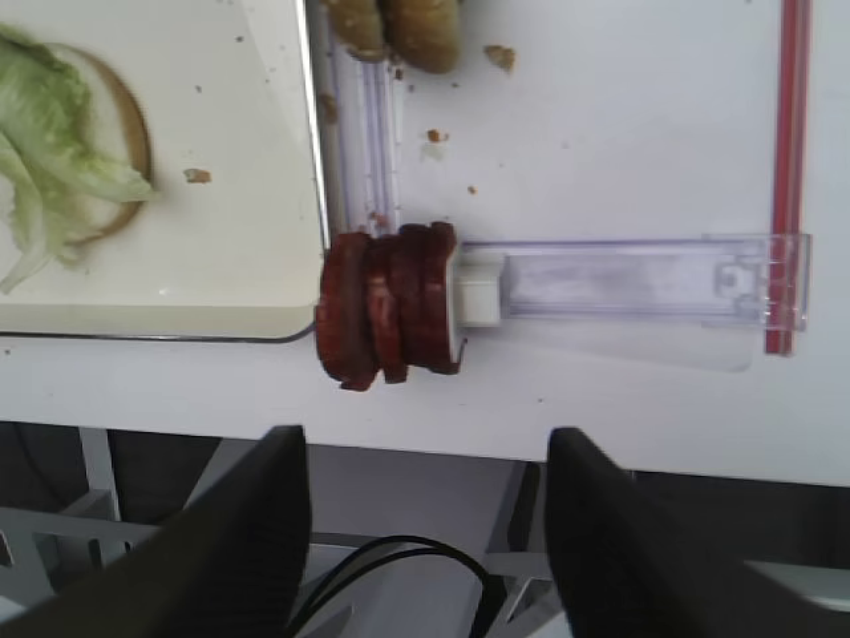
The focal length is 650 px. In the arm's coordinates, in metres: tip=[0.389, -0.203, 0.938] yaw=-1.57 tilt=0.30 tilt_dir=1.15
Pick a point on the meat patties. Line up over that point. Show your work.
Meat patties: pixel (392, 320)
Going straight down, the gripper lands at: (535, 278)
Offset right in the image ≈ -0.045 m
Offset up in the image ≈ -0.006 m
Image right, in the arm's axes = (cos(yaw), sin(yaw)) = (cos(-1.57), sin(-1.57)) = (0.001, -1.000)
Image up, in the arm's axes = (-sin(yaw), cos(yaw)) = (1.000, 0.001)
Move = offset right × image right + offset up × image up = -0.045 × (0.001, -1.000) + (-0.006) × (1.000, 0.001) = (-0.006, 0.045) m
Target = tip + move = (0.389, -0.203) + (-0.006, 0.045) = (0.383, -0.158) m
Length of the move = √((-0.006)² + 0.045²) = 0.045 m
Lined up before moving (within 0.02 m)? 0.045 ≥ 0.02, so no
